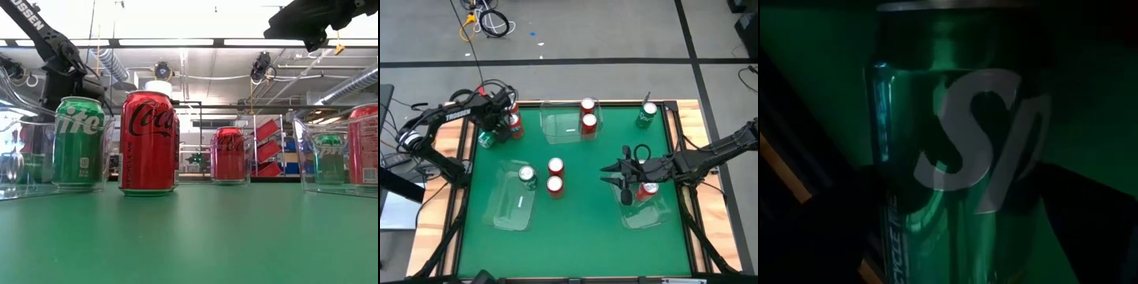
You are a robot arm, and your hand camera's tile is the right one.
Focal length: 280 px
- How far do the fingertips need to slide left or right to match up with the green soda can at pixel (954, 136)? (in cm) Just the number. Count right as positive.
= -0.3
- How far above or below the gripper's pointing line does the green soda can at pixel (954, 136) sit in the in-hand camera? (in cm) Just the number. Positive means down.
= -2.5
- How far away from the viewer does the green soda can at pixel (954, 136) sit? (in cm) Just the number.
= 8.3
